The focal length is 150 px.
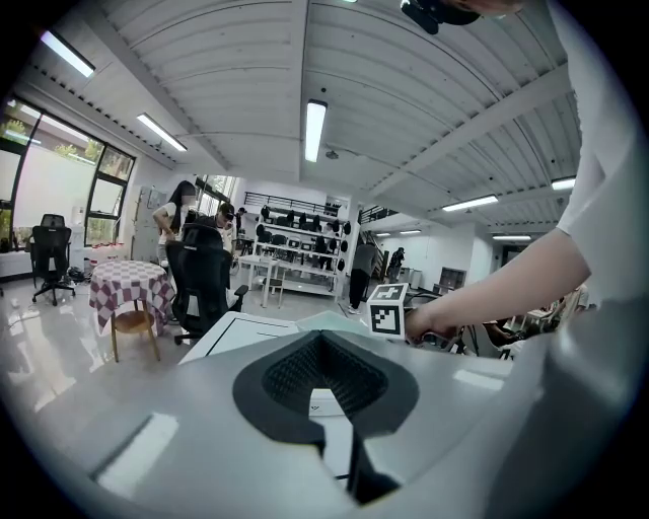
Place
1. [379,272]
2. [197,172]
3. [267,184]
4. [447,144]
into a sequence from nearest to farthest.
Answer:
[447,144], [197,172], [267,184], [379,272]

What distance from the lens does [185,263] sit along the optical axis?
33.44 inches

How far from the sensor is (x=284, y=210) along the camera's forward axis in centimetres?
337.9

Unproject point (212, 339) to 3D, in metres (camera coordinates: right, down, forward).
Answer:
(-0.363, 0.270, 0.404)

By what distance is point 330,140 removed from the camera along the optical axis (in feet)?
7.420

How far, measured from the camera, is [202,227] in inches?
33.87

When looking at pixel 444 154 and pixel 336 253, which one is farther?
pixel 336 253

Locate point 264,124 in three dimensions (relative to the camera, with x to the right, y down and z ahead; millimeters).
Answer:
(-944, -2154, 1916)

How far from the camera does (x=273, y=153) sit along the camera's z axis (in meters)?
2.831

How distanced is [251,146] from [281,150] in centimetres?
63.6

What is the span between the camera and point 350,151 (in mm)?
2370

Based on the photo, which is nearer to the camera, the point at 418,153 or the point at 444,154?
the point at 444,154

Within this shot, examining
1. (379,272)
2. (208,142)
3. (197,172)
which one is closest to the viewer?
(208,142)

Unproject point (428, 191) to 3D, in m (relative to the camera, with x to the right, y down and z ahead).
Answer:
(2.581, -1.623, 3.136)

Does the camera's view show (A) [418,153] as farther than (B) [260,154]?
No

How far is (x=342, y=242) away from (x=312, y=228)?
75.5cm

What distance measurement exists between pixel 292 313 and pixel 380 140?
331.5cm

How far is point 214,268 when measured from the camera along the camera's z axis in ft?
3.066

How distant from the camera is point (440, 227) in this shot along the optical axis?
194.85 inches

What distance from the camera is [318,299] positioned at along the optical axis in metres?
3.659

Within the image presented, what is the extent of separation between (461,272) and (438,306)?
5.931m

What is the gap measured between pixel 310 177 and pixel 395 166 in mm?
2191

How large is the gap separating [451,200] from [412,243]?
3263 millimetres
